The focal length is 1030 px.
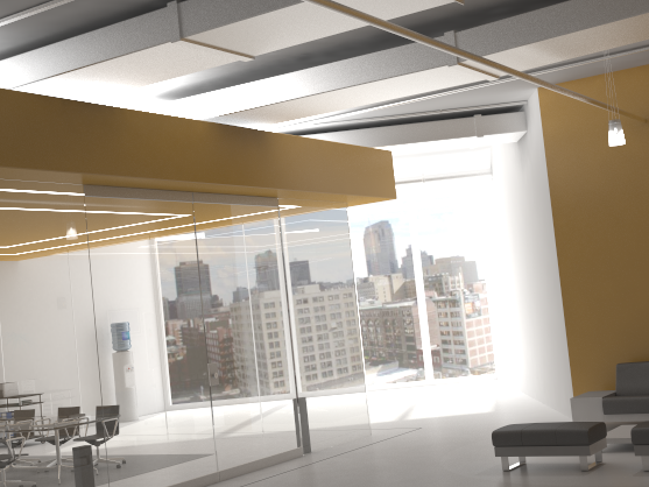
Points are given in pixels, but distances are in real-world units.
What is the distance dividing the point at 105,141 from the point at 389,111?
18.6ft

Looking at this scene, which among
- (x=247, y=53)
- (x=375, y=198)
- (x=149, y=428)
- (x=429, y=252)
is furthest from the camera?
(x=429, y=252)

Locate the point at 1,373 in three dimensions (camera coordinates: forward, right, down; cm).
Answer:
(916, -288, 116)

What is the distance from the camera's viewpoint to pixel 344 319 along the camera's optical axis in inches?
560

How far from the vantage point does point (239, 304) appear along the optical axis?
40.3ft

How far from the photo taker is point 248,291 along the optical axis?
12.5 m

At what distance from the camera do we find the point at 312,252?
13.8 m

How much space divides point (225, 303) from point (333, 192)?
7.63 ft

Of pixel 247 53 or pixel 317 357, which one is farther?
pixel 317 357

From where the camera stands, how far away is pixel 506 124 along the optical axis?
1522cm

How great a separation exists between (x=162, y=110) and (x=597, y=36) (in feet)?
16.3

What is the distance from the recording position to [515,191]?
55.3ft

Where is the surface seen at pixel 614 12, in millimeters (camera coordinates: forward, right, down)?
(9119, 2539, -2026)

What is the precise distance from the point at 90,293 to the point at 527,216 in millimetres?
7984

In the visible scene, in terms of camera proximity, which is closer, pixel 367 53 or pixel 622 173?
pixel 367 53

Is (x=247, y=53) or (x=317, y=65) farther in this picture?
(x=317, y=65)

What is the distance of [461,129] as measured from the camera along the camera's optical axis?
1524 centimetres

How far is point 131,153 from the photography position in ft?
33.6

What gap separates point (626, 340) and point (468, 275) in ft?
28.2

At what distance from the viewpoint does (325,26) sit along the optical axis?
27.9ft

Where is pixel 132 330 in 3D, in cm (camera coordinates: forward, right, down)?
(1066, -199, 90)

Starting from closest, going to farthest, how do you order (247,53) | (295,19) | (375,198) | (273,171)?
(295,19), (247,53), (273,171), (375,198)

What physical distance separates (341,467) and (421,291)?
34.5 ft
